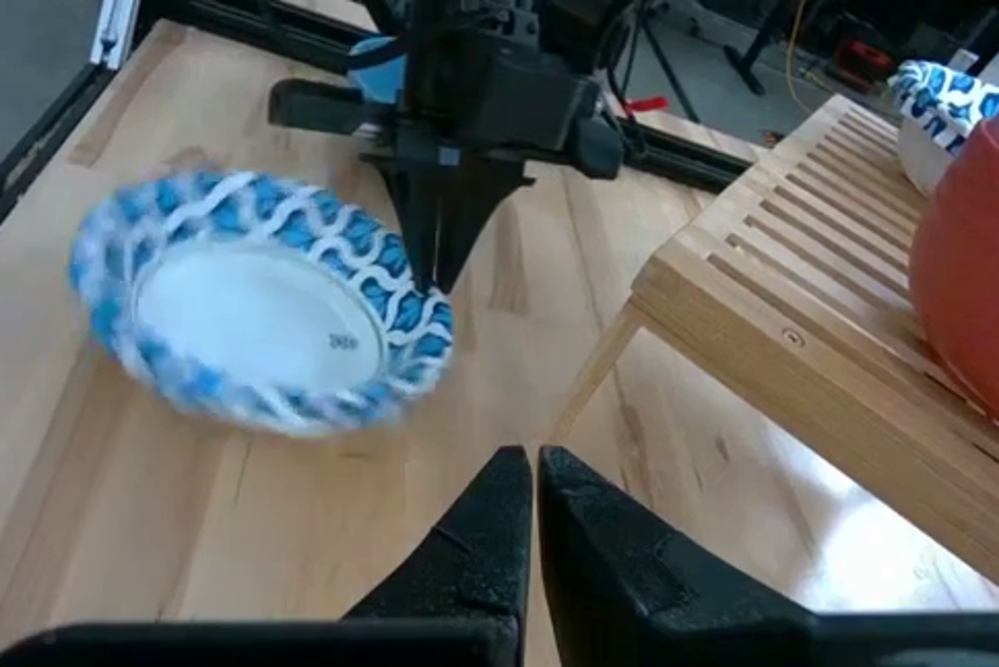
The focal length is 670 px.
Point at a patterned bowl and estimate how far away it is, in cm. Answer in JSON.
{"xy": [263, 312], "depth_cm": 36.2}
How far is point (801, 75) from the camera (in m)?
5.20
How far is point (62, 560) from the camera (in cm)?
25.8
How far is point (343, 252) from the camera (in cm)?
38.9
